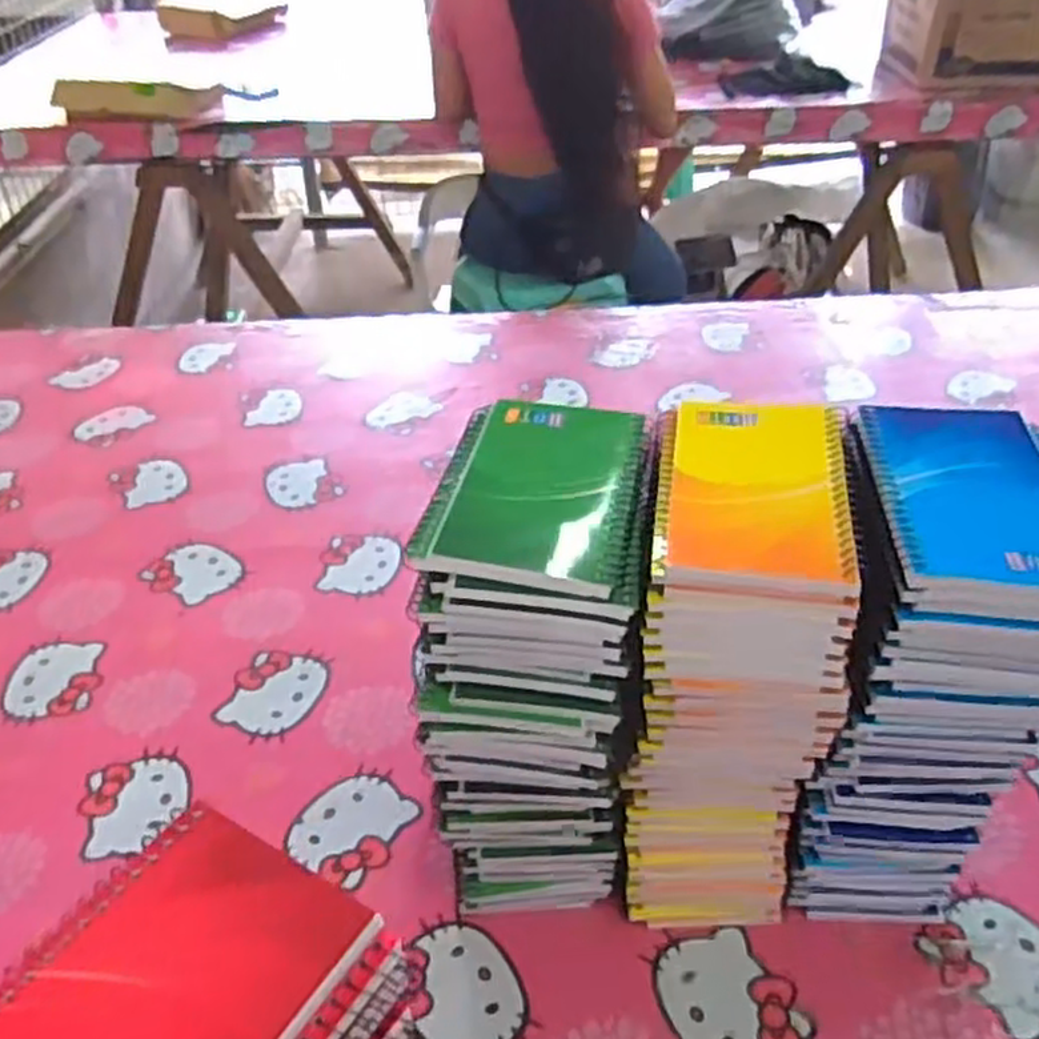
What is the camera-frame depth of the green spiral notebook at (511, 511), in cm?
45.0
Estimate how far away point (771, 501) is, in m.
0.433
